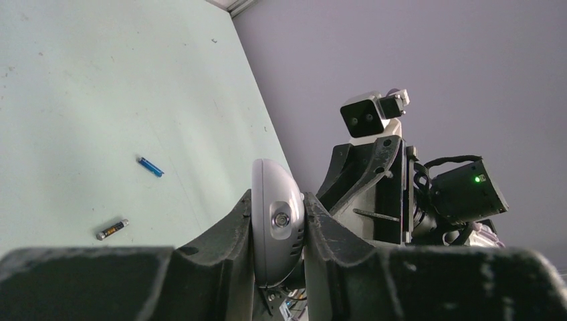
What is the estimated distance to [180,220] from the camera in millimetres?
481

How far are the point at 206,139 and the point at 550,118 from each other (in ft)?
2.62

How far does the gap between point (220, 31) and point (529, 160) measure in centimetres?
87.4

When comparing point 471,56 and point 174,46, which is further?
point 471,56

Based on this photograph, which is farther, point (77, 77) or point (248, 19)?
point (248, 19)

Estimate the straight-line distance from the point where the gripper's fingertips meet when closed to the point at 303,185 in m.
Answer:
0.81

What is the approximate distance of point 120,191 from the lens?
0.41 metres

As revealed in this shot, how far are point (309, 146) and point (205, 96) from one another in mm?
387

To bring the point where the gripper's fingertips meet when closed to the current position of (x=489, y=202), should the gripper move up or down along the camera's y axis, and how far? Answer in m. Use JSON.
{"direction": "down", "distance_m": 0.021}

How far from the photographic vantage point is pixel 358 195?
0.23 metres

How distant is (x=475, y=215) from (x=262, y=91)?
30.81 inches

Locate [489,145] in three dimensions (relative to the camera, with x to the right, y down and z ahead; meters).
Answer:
(0.521, -0.040, 0.730)

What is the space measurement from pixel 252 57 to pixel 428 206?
2.645 feet

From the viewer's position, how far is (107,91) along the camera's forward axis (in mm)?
443

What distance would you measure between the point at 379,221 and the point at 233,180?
44.4cm

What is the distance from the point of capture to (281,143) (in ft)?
3.15

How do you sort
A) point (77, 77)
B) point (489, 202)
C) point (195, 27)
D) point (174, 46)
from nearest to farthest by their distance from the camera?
1. point (489, 202)
2. point (77, 77)
3. point (174, 46)
4. point (195, 27)

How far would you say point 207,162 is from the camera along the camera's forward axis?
58.6 cm

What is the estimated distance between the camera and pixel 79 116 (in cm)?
39.3

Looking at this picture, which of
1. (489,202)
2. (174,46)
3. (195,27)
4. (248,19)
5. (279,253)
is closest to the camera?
(279,253)

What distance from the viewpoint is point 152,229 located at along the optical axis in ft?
1.42

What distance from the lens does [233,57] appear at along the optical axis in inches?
32.52

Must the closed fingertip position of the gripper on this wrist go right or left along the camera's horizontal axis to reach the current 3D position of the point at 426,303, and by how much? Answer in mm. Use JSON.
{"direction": "right", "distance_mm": 17}

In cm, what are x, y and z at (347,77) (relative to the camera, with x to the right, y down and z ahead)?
(18.1, -24.4, 84.5)

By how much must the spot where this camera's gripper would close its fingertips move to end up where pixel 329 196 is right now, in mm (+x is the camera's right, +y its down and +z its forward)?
(41, 12, 105)

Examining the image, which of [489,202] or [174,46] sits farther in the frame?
[174,46]

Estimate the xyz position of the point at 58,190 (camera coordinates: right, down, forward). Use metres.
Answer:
(-0.274, 0.035, 0.343)
